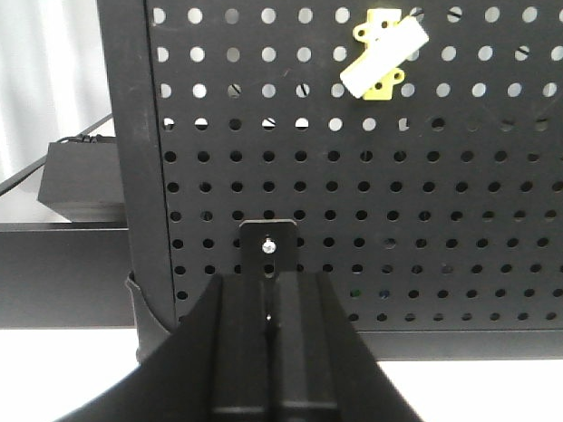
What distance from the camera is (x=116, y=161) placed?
0.28 meters

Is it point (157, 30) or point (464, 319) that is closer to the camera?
point (157, 30)

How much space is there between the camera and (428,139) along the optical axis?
211mm

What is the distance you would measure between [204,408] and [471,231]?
0.20 metres

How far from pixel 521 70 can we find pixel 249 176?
13.1cm

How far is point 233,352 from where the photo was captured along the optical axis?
0.263 ft

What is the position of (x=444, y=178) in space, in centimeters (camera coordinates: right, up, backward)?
(7.9, 1.6, -22.0)

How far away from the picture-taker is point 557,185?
22.6cm

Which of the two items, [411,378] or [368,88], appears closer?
[368,88]

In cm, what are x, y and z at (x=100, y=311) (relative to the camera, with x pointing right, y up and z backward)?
(-11.5, -6.4, -28.4)

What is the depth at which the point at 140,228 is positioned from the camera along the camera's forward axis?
228mm

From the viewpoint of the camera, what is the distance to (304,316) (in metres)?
0.09

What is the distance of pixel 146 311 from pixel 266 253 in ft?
0.25

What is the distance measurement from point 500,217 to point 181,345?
0.20 m

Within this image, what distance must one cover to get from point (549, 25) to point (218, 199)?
0.17m

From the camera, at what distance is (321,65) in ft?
0.65

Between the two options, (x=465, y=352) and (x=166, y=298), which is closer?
(x=166, y=298)

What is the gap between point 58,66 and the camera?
0.87m

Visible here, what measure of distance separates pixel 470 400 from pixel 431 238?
0.312ft

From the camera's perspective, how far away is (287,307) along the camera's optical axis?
9.4 centimetres

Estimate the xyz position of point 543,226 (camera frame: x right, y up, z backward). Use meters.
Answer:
(0.132, -0.008, -0.232)

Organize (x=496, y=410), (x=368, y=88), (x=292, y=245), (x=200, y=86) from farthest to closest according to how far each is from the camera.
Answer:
(x=496, y=410) > (x=292, y=245) > (x=200, y=86) > (x=368, y=88)

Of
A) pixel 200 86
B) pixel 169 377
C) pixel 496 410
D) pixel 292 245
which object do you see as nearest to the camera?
pixel 169 377
